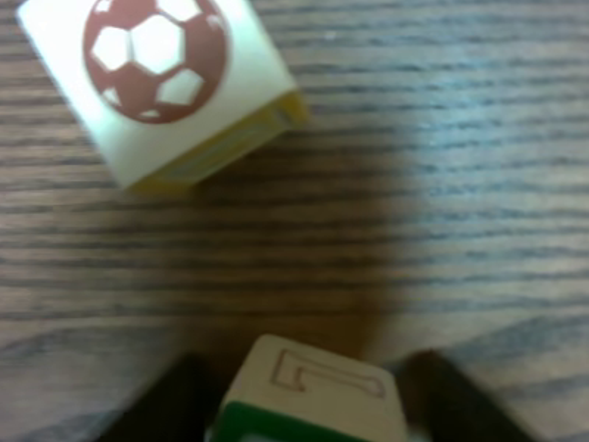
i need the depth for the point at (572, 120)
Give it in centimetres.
Around 9.1 centimetres.
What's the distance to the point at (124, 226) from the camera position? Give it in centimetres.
10.2 centimetres or so.
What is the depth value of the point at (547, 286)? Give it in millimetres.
Roughly 94 millimetres.
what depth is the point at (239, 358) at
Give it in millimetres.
I'd estimate 101 millimetres.
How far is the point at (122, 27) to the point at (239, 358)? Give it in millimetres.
It's about 66 millimetres.
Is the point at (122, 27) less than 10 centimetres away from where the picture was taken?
yes
